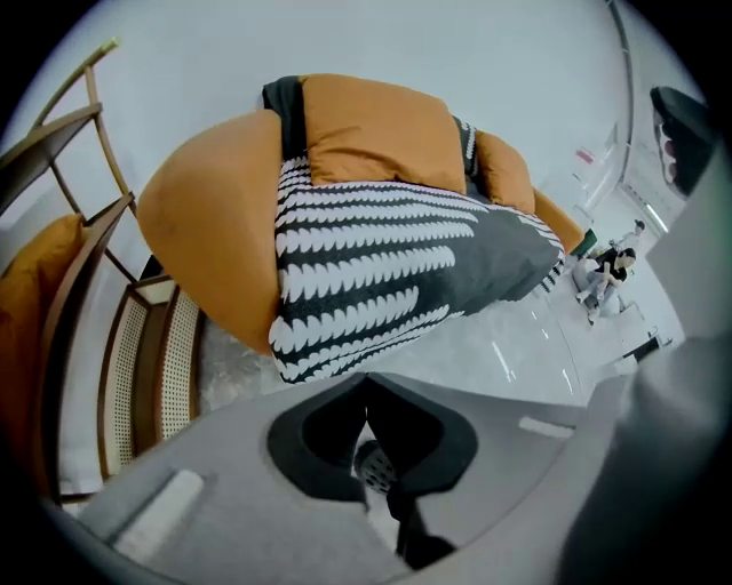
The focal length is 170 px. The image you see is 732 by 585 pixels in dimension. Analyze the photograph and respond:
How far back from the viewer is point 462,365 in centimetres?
59.4

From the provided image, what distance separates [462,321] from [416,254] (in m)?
0.573

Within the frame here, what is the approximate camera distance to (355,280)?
0.783 feet

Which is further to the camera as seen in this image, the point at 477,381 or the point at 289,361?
the point at 477,381

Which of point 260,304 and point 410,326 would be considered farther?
point 410,326

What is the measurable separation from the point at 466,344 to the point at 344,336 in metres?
0.625

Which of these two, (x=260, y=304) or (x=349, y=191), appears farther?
(x=349, y=191)

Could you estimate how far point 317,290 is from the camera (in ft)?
0.710

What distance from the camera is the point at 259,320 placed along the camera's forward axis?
206mm

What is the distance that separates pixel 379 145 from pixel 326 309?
416mm

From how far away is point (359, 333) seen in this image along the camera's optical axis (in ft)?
0.829

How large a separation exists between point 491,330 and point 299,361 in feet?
2.773

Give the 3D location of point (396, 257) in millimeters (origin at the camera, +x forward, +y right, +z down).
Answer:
(275, 50, -54)

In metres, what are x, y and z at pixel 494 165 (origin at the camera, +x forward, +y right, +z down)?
(0.589, 0.608, -0.592)

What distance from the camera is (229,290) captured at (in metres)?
0.150

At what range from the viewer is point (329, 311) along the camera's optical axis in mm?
223

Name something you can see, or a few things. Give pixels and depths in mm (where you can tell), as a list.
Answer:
- sofa (205, 229)
- blanket (390, 263): 268 mm

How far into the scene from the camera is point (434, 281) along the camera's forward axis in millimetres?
295
